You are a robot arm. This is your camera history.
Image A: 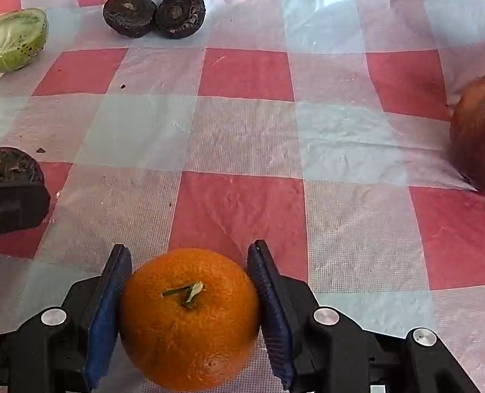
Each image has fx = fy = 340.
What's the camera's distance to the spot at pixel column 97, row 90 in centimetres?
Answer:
18.9 cm
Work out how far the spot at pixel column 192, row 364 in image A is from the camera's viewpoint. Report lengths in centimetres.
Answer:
8.1 cm
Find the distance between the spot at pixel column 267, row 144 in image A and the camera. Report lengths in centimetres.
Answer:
17.0 cm
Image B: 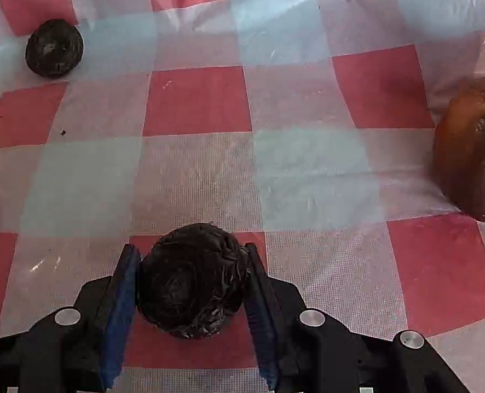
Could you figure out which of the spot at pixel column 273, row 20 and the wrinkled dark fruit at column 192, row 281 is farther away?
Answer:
the spot at pixel column 273, row 20
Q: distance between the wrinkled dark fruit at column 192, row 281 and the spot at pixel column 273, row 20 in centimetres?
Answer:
17.8 cm
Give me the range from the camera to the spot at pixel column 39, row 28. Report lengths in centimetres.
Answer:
18.5 cm
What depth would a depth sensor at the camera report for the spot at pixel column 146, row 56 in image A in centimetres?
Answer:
21.1 cm
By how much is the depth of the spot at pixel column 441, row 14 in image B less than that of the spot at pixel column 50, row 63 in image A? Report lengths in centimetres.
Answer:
5.1 cm
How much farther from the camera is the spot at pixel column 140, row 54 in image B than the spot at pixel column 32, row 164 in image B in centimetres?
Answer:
4.7 cm
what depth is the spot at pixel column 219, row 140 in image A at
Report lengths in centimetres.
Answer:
16.9 cm
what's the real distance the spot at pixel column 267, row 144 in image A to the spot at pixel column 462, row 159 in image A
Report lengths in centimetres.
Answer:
11.0 cm
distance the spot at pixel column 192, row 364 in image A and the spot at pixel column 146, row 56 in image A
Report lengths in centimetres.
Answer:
19.9 cm
